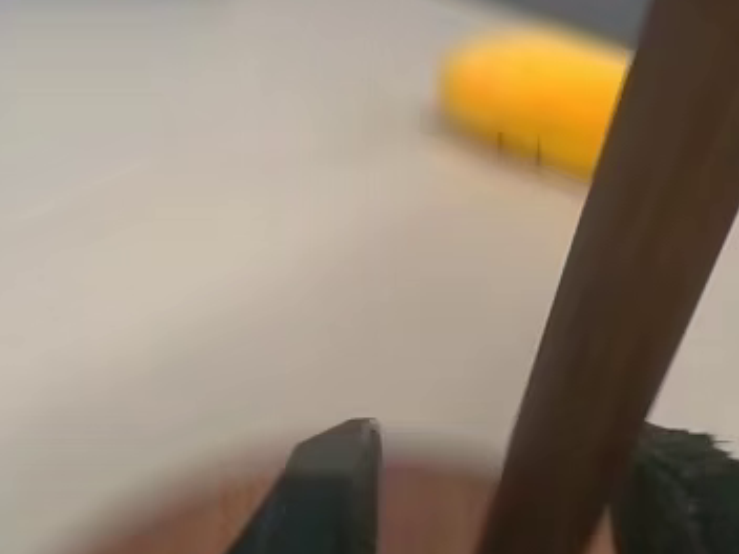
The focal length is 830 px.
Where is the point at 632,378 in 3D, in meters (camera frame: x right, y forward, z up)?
(0.024, 0.074, -0.009)

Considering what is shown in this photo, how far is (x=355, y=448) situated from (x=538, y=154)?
0.966 ft

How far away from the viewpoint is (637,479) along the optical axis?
0.08m

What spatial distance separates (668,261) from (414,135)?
1.094ft

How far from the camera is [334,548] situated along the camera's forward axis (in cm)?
7.1

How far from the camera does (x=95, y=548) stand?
0.14 metres

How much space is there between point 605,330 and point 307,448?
0.04 meters

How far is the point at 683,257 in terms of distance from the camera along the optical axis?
70 millimetres

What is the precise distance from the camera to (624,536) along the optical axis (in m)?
0.09

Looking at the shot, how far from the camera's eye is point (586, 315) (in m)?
0.07

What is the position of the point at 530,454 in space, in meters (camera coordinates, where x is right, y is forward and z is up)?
(0.016, 0.081, -0.018)

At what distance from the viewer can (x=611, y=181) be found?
0.07 m

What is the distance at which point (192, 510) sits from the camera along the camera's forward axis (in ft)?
0.51

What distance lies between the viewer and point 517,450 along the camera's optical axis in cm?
8.3

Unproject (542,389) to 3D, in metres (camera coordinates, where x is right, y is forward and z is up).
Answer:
(0.017, 0.079, -0.011)
